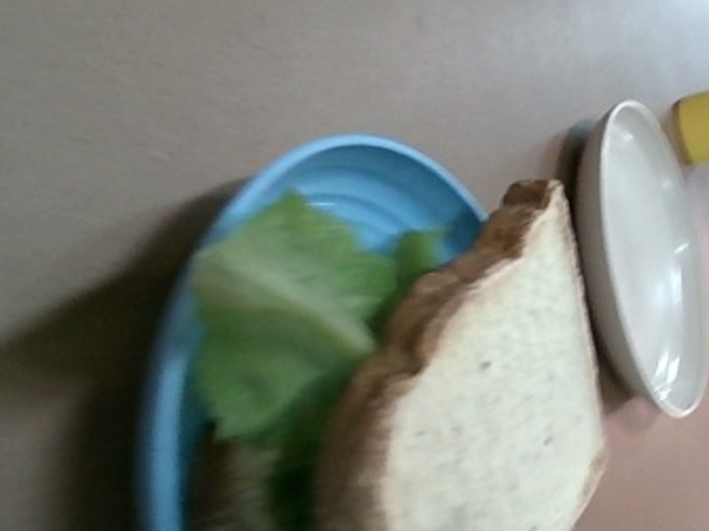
the depth at the surface at (650, 282)? Answer: 0.538m
In three-dimensional space, how far apart are the surface at (43, 493) and the surface at (227, 265)? Answer: 0.066m
Is the surface at (390, 483) nearer the camera than the surface at (166, 106) is? Answer: yes
Which is closer to the camera if you compare the surface at (227, 265) and the surface at (354, 208)? Answer: the surface at (227, 265)
From the camera's point of view, is the surface at (221, 248) more than 0.1m away? Answer: yes
